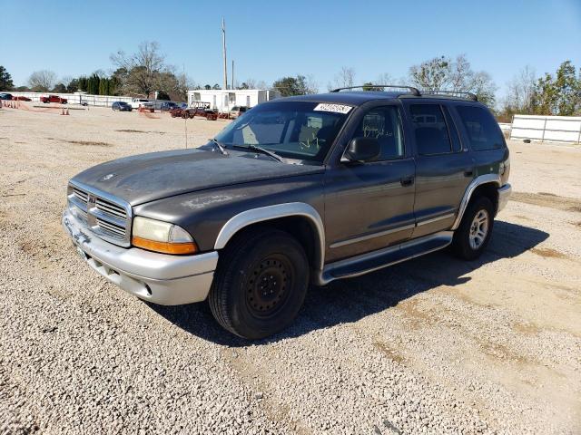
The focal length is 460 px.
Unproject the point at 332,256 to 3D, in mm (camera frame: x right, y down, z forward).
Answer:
(355, 332, 3863)

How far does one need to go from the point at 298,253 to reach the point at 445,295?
1.84 m

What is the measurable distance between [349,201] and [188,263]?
1496mm

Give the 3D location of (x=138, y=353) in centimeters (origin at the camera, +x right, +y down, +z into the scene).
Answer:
(-107, 96, 323)

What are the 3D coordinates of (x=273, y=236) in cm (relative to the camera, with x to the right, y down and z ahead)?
(-12, 14, 334)

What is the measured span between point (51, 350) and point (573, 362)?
3.79 m

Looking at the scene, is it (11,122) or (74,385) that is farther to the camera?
(11,122)

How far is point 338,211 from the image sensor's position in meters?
3.75

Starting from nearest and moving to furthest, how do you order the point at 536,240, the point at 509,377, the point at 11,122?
the point at 509,377 → the point at 536,240 → the point at 11,122

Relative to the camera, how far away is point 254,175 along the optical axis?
344cm

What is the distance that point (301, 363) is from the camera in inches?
127

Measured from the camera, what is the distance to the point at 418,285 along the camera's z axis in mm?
4758

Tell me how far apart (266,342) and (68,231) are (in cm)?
191

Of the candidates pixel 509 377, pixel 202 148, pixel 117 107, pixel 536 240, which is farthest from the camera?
pixel 117 107

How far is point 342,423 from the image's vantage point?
266 centimetres

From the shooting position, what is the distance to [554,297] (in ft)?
15.1

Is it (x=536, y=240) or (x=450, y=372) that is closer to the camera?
(x=450, y=372)

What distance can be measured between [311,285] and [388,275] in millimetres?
963

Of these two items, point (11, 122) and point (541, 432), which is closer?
point (541, 432)

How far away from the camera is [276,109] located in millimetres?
4648

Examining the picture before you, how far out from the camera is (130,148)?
625 inches

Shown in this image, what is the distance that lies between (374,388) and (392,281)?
1972 mm

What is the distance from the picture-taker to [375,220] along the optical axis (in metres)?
4.09
